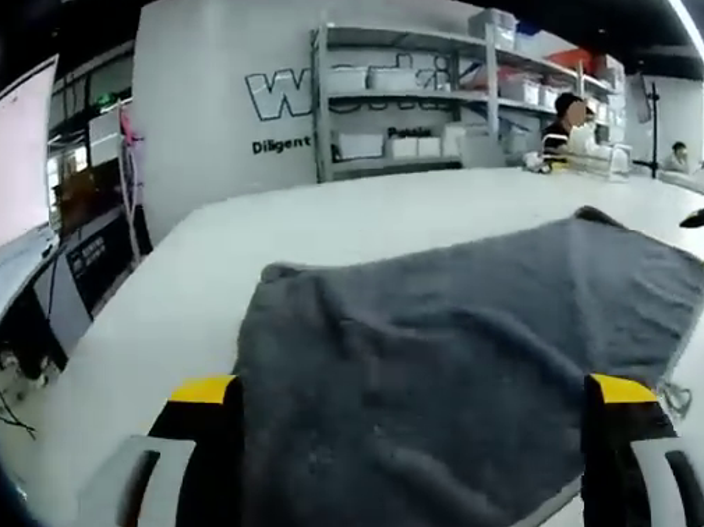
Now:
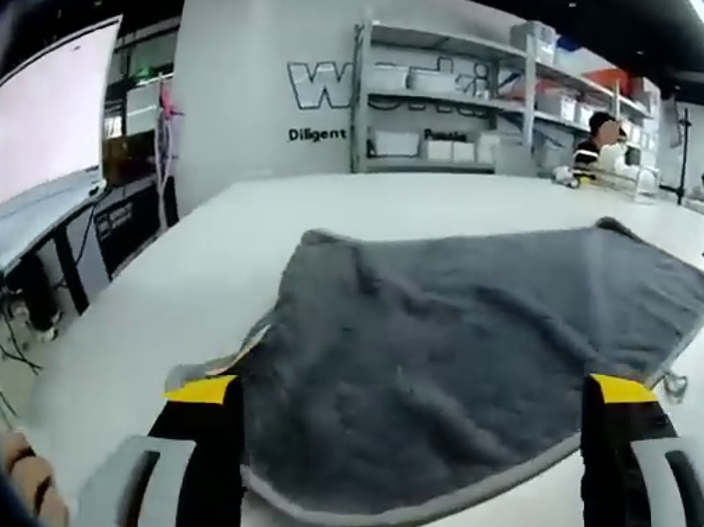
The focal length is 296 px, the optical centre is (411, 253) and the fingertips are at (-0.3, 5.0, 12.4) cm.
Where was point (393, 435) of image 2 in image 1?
[374, 507]
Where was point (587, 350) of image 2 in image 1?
[581, 375]
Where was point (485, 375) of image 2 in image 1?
[470, 423]
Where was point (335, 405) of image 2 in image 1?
[309, 476]
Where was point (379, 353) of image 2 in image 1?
[352, 411]
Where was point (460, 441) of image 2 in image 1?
[447, 506]
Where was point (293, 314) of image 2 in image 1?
[255, 372]
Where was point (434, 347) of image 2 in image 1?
[411, 396]
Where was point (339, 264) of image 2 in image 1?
[301, 303]
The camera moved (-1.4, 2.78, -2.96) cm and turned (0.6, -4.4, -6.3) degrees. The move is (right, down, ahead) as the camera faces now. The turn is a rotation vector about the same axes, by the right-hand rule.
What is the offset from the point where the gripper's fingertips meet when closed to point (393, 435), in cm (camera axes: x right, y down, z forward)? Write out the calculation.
Match in image 1: (374, 507)
Lens distortion: too large to triangulate
Estimated depth ≈ 13.4 cm
Right of the camera ≈ -0.9 cm
Down from the camera ≈ 9.5 cm
Offset = (right, down, depth) − fingertips = (-0.9, 9.5, 13.4) − (-0.3, 5.0, 12.4) = (-0.6, 4.5, 1.0) cm
Between the fingers? no
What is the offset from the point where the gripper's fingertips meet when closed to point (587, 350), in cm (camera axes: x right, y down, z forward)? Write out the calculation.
Match in image 1: (581, 375)
Lens distortion: too large to triangulate
Estimated depth ≈ 19.8 cm
Right of the camera ≈ 14.2 cm
Down from the camera ≈ 7.8 cm
Offset = (right, down, depth) − fingertips = (14.2, 7.8, 19.8) − (-0.3, 5.0, 12.4) = (14.5, 2.8, 7.4) cm
Between the fingers? no
